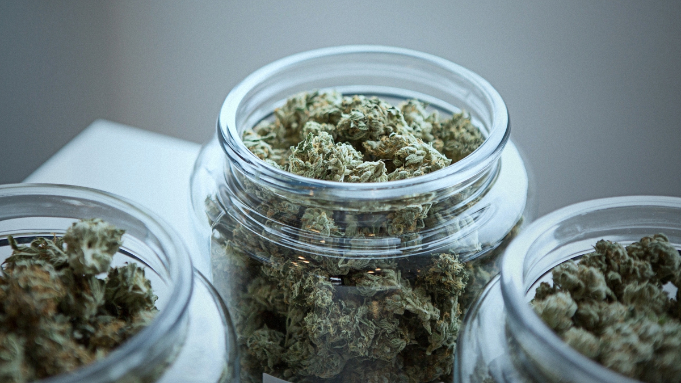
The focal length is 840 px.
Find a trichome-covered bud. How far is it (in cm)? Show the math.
Pixel: (92, 245)
Edge pixels: (71, 268), (110, 224)
Size in the image = √((110 − 71)² + (268 − 224)²) = 59 px
Actual size ≈ 1.6 cm
Distance = focal length × actual size / size in the image = 840 × 1.6 / 59 = 22.8 cm
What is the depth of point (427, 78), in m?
0.329
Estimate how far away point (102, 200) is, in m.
0.251
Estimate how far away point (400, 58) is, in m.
0.328
